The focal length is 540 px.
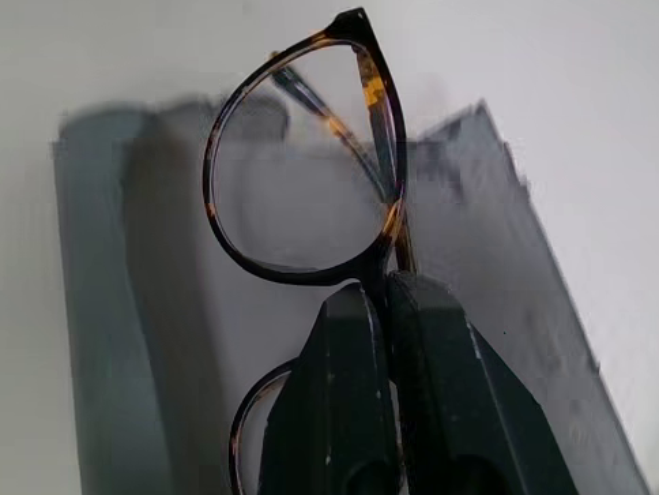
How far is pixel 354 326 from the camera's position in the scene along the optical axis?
7.5 cm

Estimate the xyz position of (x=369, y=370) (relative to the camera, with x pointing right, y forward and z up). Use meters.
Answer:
(0.005, 0.067, -0.015)

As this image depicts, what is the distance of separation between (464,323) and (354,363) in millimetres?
17

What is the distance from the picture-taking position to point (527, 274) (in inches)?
6.52

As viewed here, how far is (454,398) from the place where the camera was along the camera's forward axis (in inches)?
2.48

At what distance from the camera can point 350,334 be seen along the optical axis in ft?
0.241

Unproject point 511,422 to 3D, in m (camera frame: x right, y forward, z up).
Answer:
(0.021, 0.062, -0.020)

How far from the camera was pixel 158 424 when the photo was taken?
0.104 metres

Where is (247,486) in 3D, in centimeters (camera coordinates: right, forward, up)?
(-1.6, 10.4, -4.7)

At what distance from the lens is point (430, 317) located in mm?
75

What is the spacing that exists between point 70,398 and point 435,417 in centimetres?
8.2

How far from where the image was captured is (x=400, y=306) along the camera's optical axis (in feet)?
0.264

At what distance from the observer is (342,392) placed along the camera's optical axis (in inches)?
2.52

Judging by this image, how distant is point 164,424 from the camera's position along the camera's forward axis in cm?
10.4
